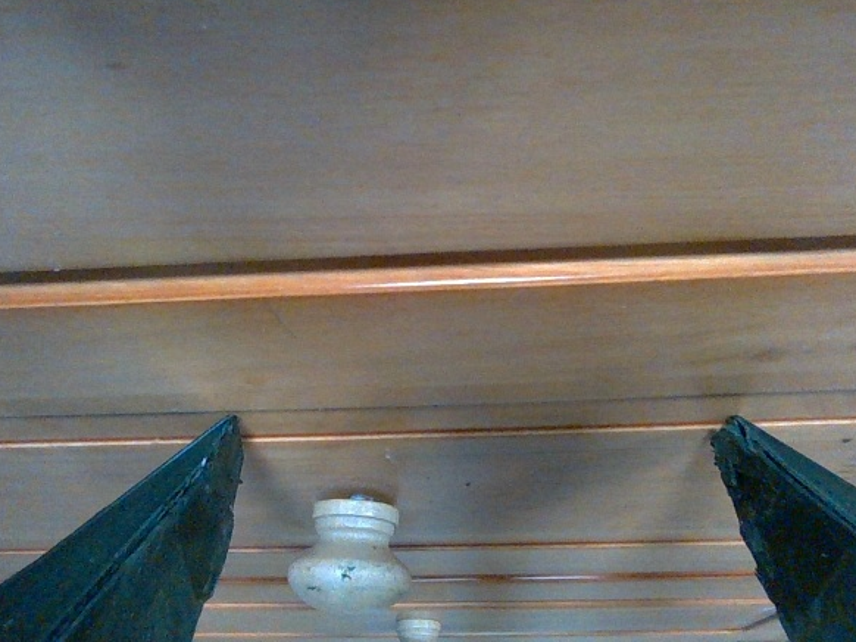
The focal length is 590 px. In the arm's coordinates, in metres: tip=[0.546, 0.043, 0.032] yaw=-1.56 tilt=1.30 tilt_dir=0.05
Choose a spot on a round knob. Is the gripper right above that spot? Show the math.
Round knob: pixel (349, 561)
Spot straight below the gripper: (467, 427)
Offset right in the picture: about -0.024 m
Offset up in the picture: about -0.013 m
Picture right, in the arm's axes = (cos(yaw), sin(yaw)) = (cos(-1.56), sin(-1.56)) = (0.011, -1.000)
Picture up, in the arm's axes = (-sin(yaw), cos(yaw)) = (1.000, 0.011)
Move = offset right * picture right + offset up * picture up = -0.024 * (0.011, -1.000) + (-0.013) * (1.000, 0.011) = (-0.013, 0.024) m
Target = tip + move = (0.546, 0.043) + (-0.013, 0.024) = (0.533, 0.067) m
Length of the move = sqrt((-0.013)^2 + 0.024^2) = 0.027 m
Lined up (within 0.02 m)? 0.027 >= 0.02, so no
